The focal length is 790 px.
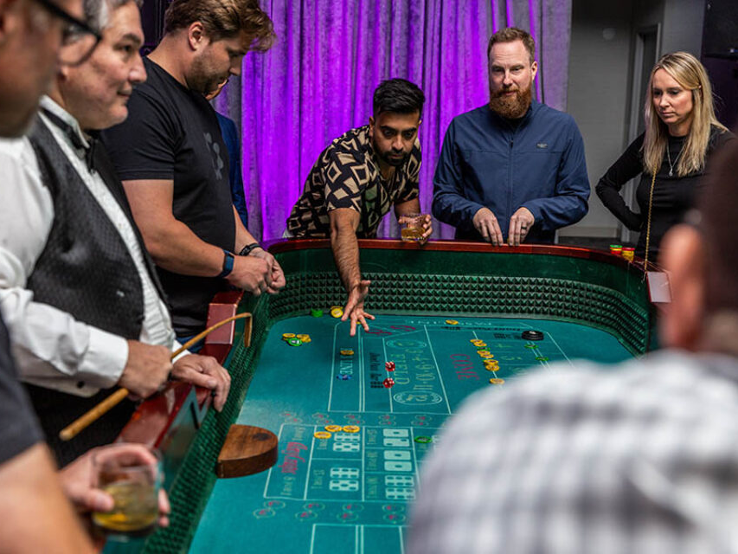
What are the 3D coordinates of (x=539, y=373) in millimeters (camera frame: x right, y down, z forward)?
(126, 72, 583)

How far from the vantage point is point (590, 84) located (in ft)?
25.4

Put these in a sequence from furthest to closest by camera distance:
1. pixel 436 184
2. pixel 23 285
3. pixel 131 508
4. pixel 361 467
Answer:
pixel 436 184, pixel 361 467, pixel 23 285, pixel 131 508

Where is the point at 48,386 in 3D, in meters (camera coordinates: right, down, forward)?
(-0.56, 0.19, 1.38)

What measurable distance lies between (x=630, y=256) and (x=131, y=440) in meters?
2.24

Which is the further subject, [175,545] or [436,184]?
[436,184]

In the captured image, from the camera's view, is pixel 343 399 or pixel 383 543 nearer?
pixel 383 543

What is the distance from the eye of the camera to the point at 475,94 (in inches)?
223

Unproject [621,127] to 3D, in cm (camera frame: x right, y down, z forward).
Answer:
(251, -148, 780)

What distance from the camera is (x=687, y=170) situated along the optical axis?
10.5 ft

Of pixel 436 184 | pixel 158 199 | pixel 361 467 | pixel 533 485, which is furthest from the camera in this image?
pixel 436 184

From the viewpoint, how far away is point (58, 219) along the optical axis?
4.43 feet

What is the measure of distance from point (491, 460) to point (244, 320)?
1.82 meters

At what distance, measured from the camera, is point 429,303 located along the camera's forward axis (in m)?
3.22

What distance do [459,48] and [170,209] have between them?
3.97 metres

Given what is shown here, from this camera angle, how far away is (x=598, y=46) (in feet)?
25.2

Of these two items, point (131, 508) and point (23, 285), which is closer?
point (131, 508)

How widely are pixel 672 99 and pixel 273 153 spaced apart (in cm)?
314

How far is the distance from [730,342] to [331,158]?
2735 millimetres

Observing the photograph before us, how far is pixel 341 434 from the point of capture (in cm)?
197

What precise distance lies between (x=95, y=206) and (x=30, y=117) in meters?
0.67

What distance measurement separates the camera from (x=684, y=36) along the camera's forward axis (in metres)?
6.61

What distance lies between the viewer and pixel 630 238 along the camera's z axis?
7.74 meters
